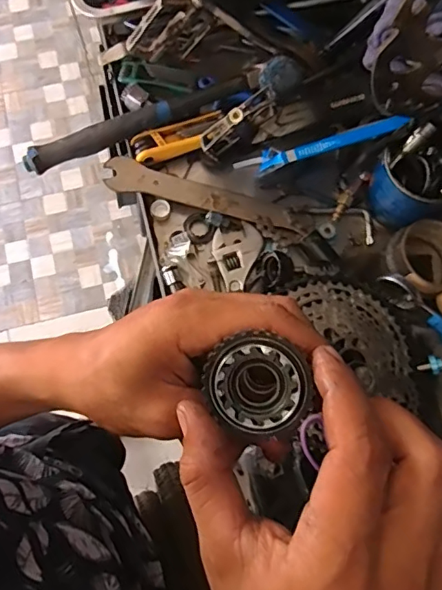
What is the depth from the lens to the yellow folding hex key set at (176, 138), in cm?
63.8
